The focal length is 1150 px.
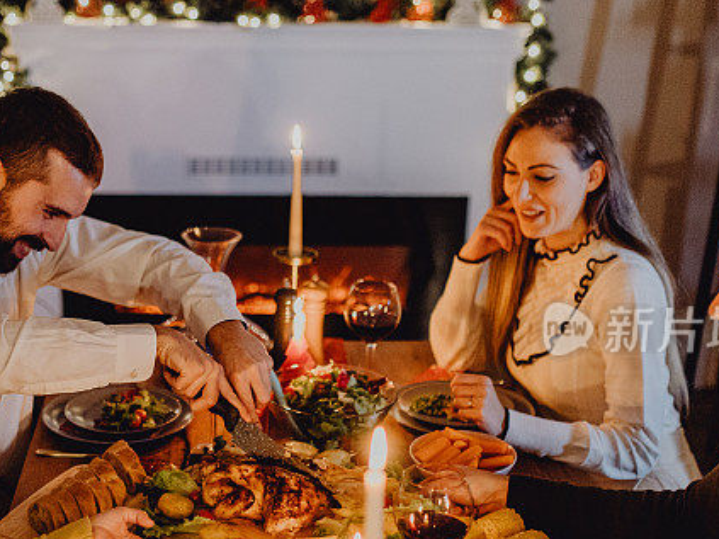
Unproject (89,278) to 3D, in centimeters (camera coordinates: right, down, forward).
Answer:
(-59, 2, 249)

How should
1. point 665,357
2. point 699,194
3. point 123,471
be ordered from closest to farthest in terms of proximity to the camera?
point 123,471 < point 665,357 < point 699,194

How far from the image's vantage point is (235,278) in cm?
421

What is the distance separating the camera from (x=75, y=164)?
2.06m

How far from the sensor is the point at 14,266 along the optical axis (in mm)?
2180

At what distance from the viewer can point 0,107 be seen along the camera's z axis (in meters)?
2.05

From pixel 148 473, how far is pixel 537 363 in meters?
0.93

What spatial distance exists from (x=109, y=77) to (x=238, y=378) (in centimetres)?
216

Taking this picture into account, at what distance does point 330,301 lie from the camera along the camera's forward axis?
164 inches

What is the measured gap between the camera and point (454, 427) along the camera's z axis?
2066mm

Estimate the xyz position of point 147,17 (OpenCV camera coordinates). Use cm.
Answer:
(-72, -85, 387)

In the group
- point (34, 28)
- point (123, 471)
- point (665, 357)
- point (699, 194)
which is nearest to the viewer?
point (123, 471)

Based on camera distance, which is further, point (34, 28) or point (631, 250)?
point (34, 28)

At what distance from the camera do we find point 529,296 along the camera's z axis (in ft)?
8.16

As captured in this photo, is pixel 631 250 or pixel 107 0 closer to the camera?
pixel 631 250

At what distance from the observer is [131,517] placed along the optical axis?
159 cm

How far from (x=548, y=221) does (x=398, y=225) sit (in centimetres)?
181

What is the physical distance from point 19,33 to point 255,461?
2493 millimetres

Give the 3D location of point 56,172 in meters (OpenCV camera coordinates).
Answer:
(-0.54, -0.18, 2.04)

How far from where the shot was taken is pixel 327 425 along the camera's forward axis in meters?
1.94

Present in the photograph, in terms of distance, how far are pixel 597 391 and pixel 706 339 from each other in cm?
231

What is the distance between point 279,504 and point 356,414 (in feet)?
1.15

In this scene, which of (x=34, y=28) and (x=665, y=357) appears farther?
(x=34, y=28)
